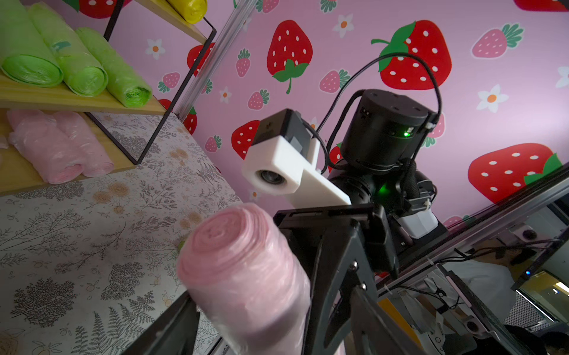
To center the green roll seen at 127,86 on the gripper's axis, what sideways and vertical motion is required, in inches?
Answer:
10.0 in to the left and 2.9 in up
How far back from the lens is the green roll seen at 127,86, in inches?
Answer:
13.3 in
